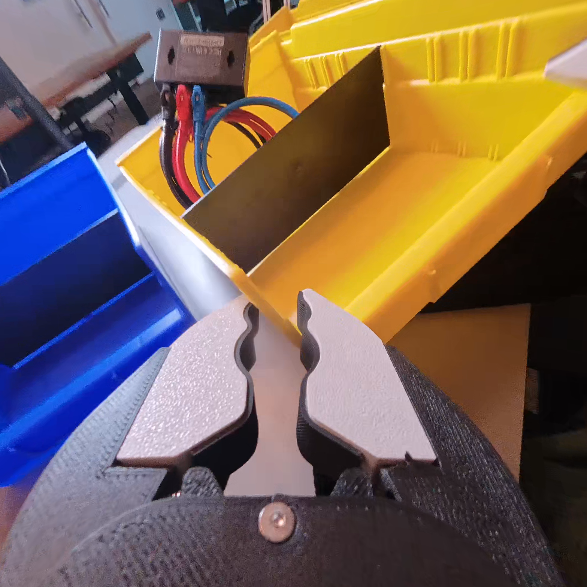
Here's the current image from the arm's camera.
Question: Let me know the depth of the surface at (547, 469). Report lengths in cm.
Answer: 17.8 centimetres.

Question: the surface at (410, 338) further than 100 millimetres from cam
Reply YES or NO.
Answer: YES.

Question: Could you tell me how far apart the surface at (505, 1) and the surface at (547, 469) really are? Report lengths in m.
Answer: 0.255 metres.

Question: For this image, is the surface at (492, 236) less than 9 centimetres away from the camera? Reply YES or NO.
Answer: NO.

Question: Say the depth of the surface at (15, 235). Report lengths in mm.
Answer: 350 millimetres.

